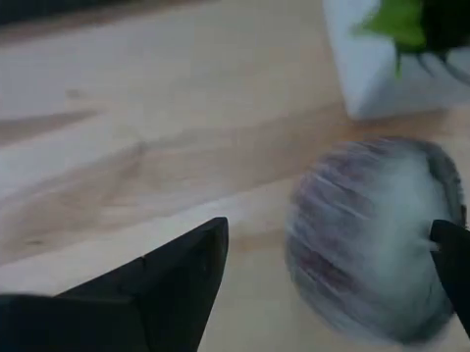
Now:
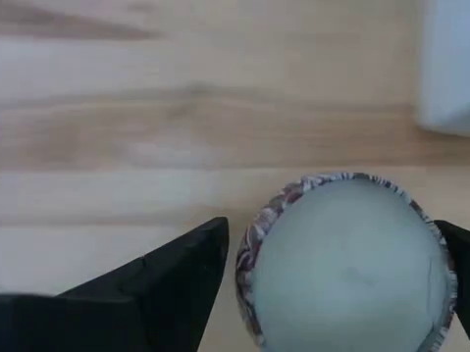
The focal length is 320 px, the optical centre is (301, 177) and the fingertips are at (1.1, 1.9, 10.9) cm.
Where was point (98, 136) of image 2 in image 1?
[65, 214]
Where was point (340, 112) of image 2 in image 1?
[278, 127]
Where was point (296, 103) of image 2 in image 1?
[235, 132]
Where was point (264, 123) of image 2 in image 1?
[210, 158]
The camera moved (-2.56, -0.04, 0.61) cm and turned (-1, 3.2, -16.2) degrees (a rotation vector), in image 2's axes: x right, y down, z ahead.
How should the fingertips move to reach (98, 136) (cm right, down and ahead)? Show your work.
Same point in image 1: (65, 214)
Lens distortion: small
Corrected for the turn = (65, 214) rotated by (1, -3.2, 16.2) degrees = (36, 137)
Shift in x = 36 - 98 = -62 px
Pixels from centre = 36 - 301 = -265 px
Depth = (focal length * move right - pixels from centre * move ahead) / shift = (320 * (-2.56) - (-265) * 0.61) / (-62) = (-819.2 - (-161.65)) / (-62) = -657.55 / (-62) = 10.6 cm
Right of the camera = (x - centre x) * depth / focal length = (98 - 301) * 10.6 / 320 = -6.7 cm
Down from the camera = (y - centre y) * depth / focal length = (136 - 177) * 10.6 / 320 = -1.4 cm
Offset = (right, down, depth) - fingertips = (-6.7, -1.4, 10.6) - (1.1, 1.9, 10.9) = (-7.8, -3.3, -0.3) cm
Between the fingers? no
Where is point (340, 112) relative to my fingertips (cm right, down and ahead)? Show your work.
Same point in image 1: (278, 127)
Lens distortion: small
Corrected for the turn = (278, 127) rotated by (1, -3.2, 16.2) degrees = (276, 114)
Shift in x = 276 - 340 = -64 px
Pixels from centre = 276 - 301 = -25 px
Depth = (focal length * move right - pixels from centre * move ahead) / shift = (320 * (-2.56) - (-25) * 0.61) / (-64) = (-819.2 - (-15.25)) / (-64) = -803.95 / (-64) = 12.6 cm
Right of the camera = (x - centre x) * depth / focal length = (340 - 301) * 12.6 / 320 = 1.5 cm
Down from the camera = (y - centre y) * depth / focal length = (112 - 177) * 12.6 / 320 = -2.6 cm
Offset = (right, down, depth) - fingertips = (1.5, -2.6, 12.6) - (1.1, 1.9, 10.9) = (0.4, -4.5, 1.7) cm
Between the fingers? no
